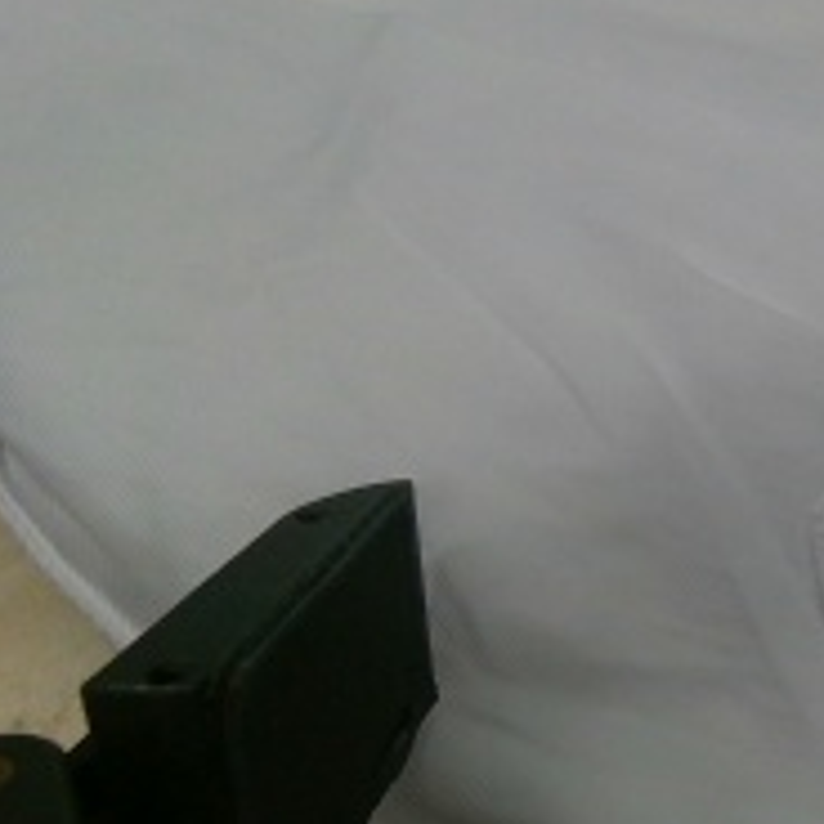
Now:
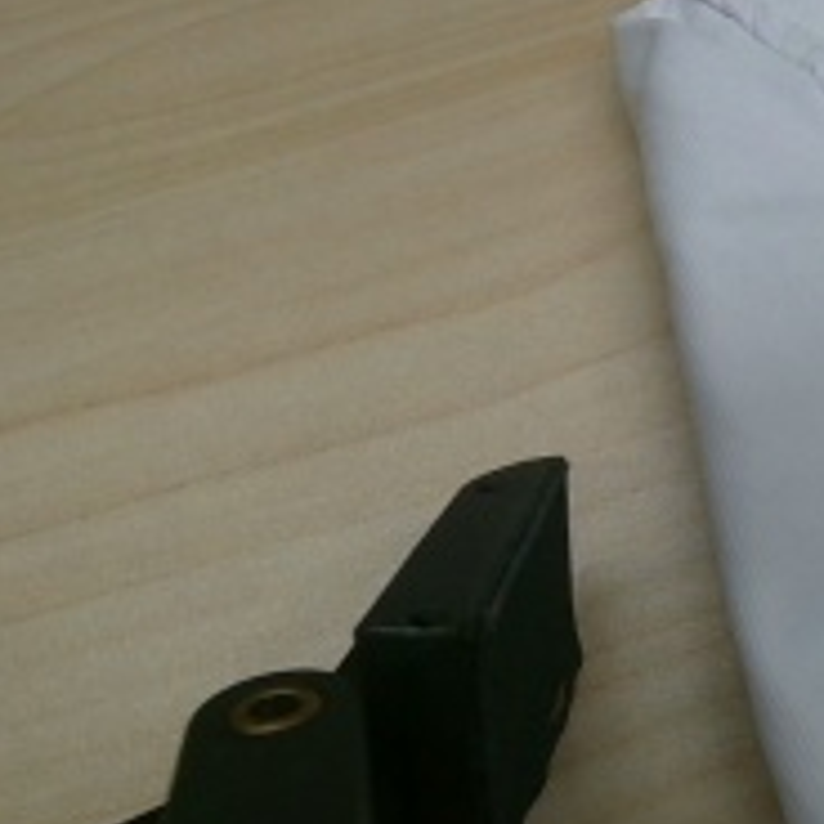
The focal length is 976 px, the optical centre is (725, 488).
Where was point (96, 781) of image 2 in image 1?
out of view
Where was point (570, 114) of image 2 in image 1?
out of view
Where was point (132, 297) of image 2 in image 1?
out of view
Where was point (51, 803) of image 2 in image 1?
out of view
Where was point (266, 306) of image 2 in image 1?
out of view
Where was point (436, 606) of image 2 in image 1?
on the gripper
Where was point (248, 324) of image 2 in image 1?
out of view
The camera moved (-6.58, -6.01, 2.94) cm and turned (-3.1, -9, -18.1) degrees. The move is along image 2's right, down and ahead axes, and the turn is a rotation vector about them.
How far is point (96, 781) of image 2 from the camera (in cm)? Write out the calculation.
Same point in image 1: out of view, so can't triangulate
Depth by eye ≈ 10.3 cm
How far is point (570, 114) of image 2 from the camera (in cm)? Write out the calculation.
Same point in image 1: out of view, so can't triangulate
Depth by eye ≈ 14.1 cm
